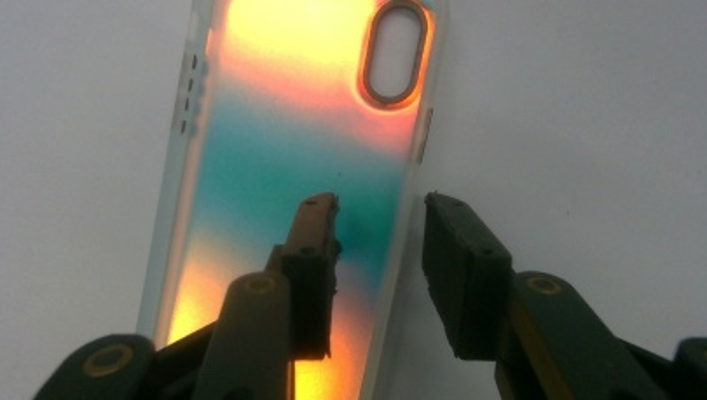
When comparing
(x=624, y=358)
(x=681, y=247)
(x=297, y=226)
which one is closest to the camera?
(x=624, y=358)

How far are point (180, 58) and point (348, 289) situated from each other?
0.091 m

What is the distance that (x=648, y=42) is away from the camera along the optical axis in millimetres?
109

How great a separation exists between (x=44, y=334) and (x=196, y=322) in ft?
0.195

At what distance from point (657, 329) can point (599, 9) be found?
0.304 feet

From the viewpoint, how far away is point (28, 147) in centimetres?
12.6

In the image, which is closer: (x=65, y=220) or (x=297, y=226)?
(x=297, y=226)

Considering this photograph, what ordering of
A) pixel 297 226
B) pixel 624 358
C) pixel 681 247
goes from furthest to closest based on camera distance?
1. pixel 681 247
2. pixel 297 226
3. pixel 624 358

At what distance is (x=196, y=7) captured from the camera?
121 millimetres

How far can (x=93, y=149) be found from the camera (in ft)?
0.406

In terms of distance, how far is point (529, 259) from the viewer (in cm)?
11.1

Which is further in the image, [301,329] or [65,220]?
[65,220]

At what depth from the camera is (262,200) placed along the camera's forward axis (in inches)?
4.66

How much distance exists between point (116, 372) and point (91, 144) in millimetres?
100

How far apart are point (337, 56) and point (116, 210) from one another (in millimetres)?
88

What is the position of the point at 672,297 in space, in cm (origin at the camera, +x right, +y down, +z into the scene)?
(9.0, 2.7, 10.8)

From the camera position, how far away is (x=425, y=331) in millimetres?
114

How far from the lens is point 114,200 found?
0.123 meters

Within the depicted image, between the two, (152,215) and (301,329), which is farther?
(152,215)

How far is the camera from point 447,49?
0.374 feet

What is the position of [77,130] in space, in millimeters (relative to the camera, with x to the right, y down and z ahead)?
(-92, -23, 124)

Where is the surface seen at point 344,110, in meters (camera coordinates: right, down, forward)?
(-0.003, -0.027, 0.116)

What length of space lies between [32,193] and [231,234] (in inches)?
2.82
